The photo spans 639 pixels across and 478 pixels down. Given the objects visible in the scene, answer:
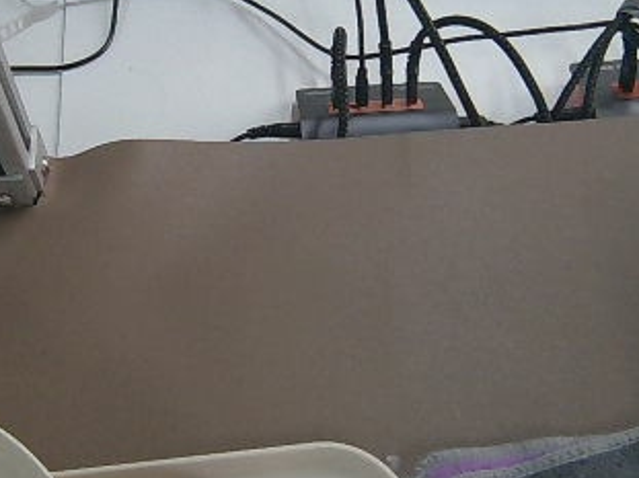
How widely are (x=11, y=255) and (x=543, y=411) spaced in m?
0.244

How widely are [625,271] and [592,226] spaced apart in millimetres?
26

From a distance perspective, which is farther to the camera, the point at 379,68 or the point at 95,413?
the point at 379,68

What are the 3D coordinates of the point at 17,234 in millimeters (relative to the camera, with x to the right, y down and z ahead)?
(-141, -2, 438)

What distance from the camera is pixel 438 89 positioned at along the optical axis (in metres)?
0.606

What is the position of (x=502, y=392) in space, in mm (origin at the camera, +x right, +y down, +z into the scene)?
(76, 64, 406)

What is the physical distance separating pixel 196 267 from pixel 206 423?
75 millimetres

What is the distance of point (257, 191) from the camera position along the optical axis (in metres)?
0.455

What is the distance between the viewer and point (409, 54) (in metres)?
0.573

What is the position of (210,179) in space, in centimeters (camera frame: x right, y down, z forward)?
(-5.2, -2.9, 45.8)

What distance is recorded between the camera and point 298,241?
1.447ft

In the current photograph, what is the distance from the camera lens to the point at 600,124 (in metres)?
0.481

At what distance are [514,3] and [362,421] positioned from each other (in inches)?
14.74

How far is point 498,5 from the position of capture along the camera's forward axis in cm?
66.4

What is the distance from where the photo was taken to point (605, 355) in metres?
0.417

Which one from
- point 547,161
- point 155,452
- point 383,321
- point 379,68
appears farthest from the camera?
point 379,68

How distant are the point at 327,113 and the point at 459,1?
0.501ft

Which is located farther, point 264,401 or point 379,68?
point 379,68

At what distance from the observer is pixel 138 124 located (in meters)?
0.606

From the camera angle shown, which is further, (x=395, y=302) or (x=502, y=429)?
(x=395, y=302)

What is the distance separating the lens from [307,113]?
580mm

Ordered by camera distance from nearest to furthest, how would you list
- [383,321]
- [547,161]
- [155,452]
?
[155,452] < [383,321] < [547,161]

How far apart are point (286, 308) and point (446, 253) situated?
78mm
